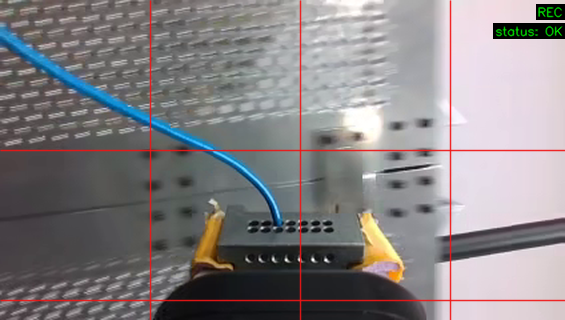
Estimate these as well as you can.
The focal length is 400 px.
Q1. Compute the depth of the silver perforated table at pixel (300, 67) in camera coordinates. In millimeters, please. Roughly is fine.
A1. 385 millimeters

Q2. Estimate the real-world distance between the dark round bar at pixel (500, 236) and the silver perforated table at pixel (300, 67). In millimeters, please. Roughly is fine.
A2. 313 millimeters

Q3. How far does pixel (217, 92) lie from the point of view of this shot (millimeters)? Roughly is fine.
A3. 379 millimeters

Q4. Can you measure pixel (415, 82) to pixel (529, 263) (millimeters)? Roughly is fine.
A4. 269 millimeters

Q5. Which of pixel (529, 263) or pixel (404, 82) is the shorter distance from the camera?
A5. Pixel (404, 82)

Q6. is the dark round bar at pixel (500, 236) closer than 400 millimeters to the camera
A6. No

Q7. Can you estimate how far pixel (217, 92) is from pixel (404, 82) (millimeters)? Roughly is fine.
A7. 184 millimeters

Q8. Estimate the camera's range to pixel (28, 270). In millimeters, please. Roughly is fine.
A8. 383 millimeters

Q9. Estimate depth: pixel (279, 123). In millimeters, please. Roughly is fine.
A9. 391 millimeters

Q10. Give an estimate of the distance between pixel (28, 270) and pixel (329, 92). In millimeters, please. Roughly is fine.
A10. 335 millimeters

